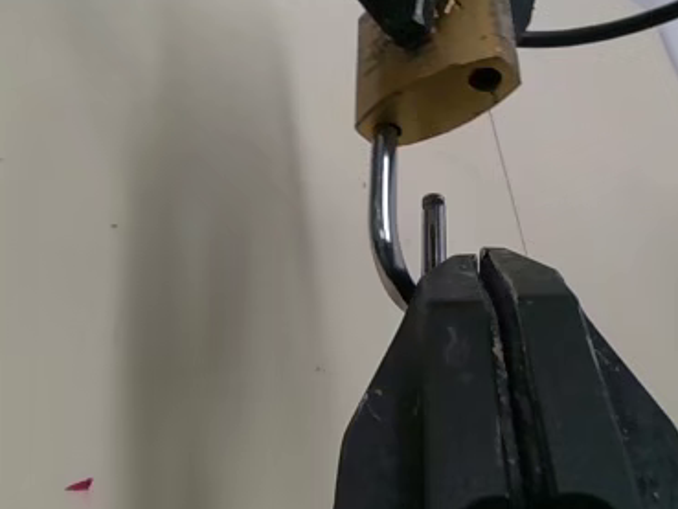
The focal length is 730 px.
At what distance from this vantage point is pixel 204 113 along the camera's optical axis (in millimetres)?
302

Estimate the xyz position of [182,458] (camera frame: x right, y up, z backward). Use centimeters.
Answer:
(-4.5, -6.0, -22.1)

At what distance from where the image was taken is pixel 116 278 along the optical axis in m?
0.24

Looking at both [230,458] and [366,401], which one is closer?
[366,401]

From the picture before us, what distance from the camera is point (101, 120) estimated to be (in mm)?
269

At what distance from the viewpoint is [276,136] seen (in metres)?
0.32

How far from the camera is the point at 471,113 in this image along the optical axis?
4.69 inches

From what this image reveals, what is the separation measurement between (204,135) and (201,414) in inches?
4.62

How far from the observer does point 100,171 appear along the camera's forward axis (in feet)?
0.84

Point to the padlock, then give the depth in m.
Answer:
(436, 65), 0.110 m

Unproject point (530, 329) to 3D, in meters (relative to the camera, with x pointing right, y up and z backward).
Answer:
(0.019, -0.007, -0.071)

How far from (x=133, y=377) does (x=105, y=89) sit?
4.54 inches

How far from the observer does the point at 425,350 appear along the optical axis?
2.82 inches

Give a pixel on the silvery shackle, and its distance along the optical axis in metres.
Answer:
(384, 219), 0.118 metres

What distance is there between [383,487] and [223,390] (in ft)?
0.60

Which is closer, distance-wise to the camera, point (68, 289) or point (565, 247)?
point (68, 289)

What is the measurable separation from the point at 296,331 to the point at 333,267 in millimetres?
39

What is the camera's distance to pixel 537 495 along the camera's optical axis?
0.199 feet

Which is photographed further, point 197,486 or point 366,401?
point 197,486
